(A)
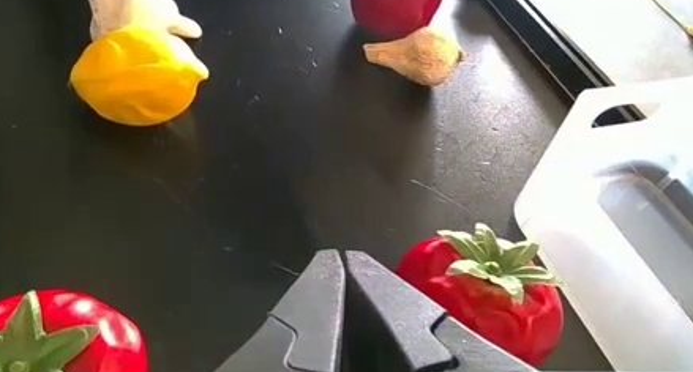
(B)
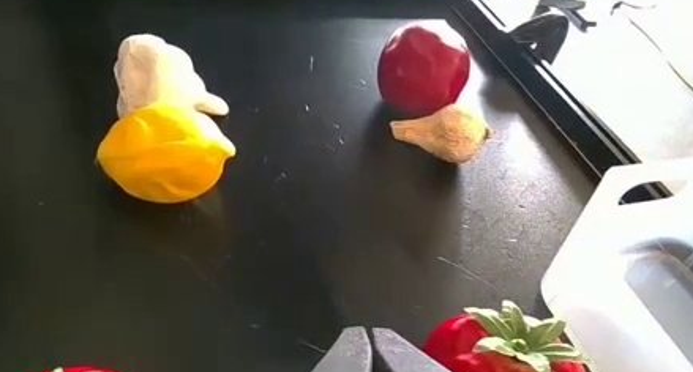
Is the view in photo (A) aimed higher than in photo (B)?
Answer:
no
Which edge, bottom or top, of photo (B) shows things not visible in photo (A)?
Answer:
top
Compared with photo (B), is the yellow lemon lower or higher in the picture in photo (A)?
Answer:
higher
